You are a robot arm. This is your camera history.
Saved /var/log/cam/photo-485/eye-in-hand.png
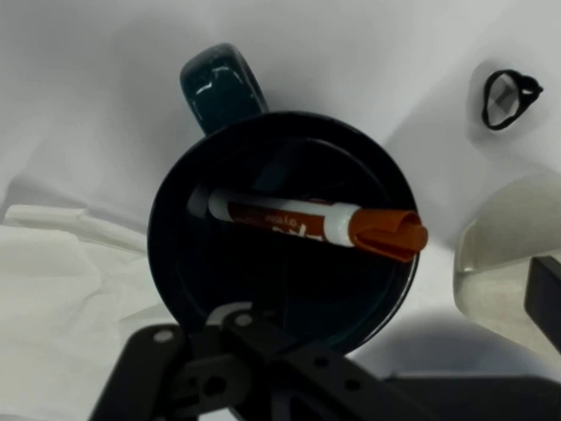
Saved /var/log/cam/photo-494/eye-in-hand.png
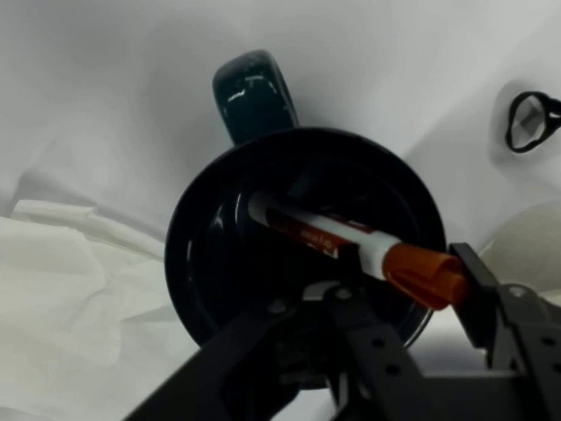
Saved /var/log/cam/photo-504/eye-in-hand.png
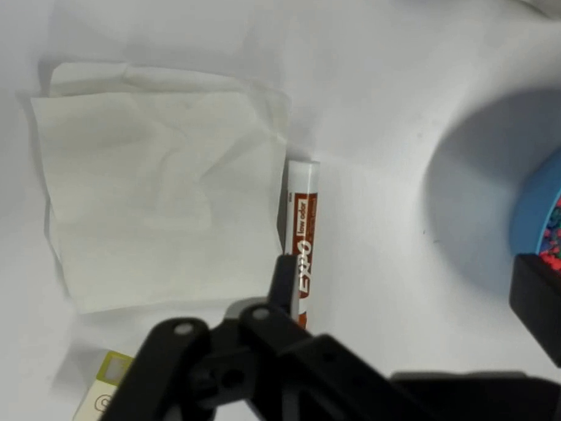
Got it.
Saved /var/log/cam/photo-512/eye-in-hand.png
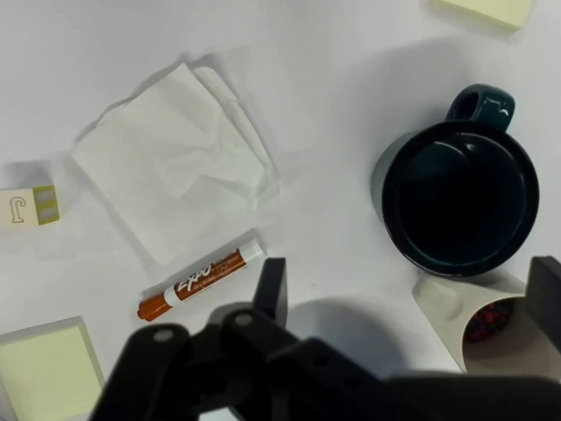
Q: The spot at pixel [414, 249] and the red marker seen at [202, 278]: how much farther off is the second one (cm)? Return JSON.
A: {"value_cm": 10.2}
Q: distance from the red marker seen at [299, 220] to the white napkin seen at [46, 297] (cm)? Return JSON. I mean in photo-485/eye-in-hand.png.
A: {"value_cm": 17.1}
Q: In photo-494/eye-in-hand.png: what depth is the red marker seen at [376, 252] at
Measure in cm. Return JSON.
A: {"value_cm": 15.5}
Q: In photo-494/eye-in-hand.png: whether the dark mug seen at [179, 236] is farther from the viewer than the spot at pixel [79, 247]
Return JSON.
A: {"value": false}
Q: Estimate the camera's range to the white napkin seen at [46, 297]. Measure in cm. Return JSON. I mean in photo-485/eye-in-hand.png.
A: {"value_cm": 27.1}
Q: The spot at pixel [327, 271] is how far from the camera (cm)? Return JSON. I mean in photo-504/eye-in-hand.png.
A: {"value_cm": 28.9}
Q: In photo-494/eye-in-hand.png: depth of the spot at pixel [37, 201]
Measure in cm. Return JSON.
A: {"value_cm": 25.2}
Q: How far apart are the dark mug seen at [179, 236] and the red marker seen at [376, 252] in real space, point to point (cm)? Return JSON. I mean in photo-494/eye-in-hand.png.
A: {"value_cm": 7.4}
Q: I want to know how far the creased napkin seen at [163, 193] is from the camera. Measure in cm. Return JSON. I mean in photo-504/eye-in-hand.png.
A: {"value_cm": 25.9}
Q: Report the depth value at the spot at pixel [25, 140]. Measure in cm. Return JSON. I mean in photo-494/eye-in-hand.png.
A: {"value_cm": 25.2}
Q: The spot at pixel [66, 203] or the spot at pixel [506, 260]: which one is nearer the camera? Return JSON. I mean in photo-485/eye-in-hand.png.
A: {"value": "spot at pixel [506, 260]"}
